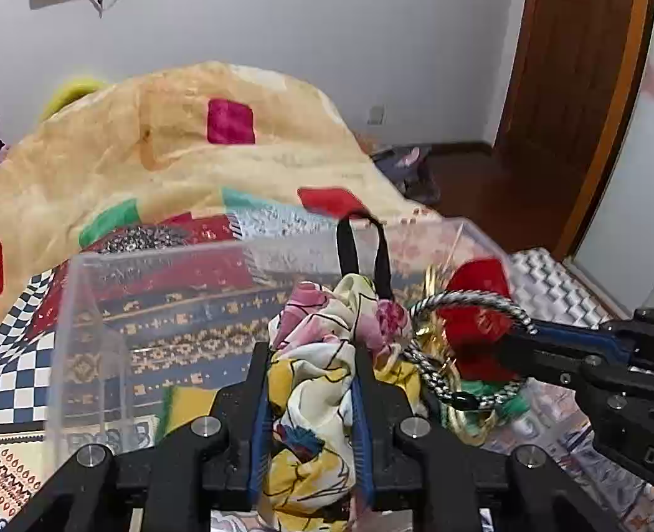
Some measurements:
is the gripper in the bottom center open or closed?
It's partly closed, gripping a bunched piece of fabric.
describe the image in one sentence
A black robot gripper holds a bunched-up floral fabric item over a clear plastic bin on a patterned cloth, with a second gripper at the right holding a braided cord and a yellowish patterned blanket heaped behind.
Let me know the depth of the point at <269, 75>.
Around 699 millimeters.
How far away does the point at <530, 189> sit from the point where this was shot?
Approximately 1901 millimeters.
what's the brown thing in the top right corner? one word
Door
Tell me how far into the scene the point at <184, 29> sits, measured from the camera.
Somewhere near 1113 millimeters.
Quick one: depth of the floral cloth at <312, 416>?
It's roughly 97 millimeters from the lens.
